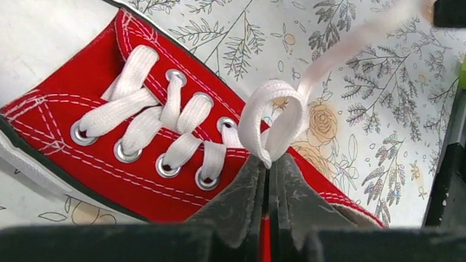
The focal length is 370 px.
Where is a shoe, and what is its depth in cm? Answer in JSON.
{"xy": [91, 101], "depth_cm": 14.0}
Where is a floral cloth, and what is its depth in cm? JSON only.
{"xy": [256, 0], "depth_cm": 26.7}
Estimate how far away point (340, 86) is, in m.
0.286
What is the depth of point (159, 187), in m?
0.143
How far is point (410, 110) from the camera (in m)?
0.324
